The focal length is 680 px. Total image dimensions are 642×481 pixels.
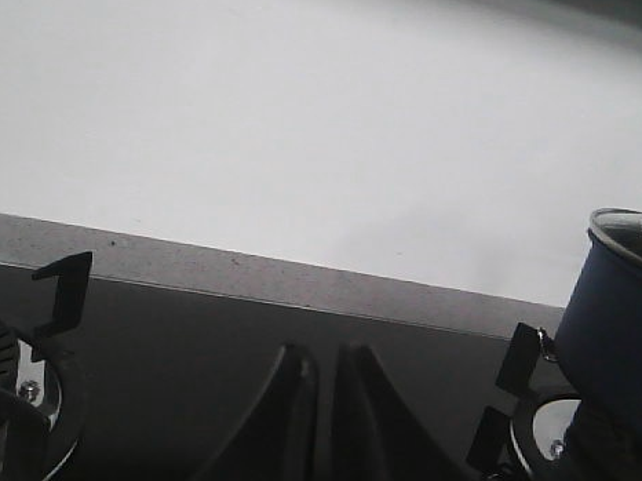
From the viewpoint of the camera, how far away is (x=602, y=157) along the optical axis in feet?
2.105

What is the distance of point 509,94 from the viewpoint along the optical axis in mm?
598

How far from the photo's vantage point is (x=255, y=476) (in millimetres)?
74

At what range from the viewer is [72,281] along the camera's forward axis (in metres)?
0.388

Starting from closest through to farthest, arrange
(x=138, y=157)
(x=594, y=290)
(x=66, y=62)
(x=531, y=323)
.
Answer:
(x=594, y=290) < (x=66, y=62) < (x=138, y=157) < (x=531, y=323)

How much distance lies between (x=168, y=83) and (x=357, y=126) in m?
0.162

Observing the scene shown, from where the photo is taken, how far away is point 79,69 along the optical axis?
0.521 m

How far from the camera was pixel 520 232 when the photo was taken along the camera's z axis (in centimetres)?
65.6

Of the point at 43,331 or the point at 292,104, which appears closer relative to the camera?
the point at 43,331

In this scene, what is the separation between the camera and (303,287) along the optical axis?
576 mm

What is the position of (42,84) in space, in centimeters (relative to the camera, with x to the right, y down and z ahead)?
(-21.4, -12.0, 52.1)

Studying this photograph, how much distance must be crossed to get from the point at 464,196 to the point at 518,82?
0.113m

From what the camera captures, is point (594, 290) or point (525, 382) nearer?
point (594, 290)

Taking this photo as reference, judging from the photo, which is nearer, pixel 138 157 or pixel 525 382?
pixel 525 382

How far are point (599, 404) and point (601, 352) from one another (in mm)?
28

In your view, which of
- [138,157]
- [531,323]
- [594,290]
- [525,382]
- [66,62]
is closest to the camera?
[594,290]

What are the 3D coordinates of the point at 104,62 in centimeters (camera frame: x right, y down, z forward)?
(-16.8, -13.8, 52.2)

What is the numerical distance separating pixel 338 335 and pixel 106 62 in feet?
0.901

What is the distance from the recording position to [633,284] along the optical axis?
1.152ft

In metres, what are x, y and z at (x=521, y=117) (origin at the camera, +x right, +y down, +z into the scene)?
(0.182, -0.111, 0.609)

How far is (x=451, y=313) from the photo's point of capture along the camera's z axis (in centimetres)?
60.8

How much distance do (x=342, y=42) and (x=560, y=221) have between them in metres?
0.280

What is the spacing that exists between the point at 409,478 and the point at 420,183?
554 mm
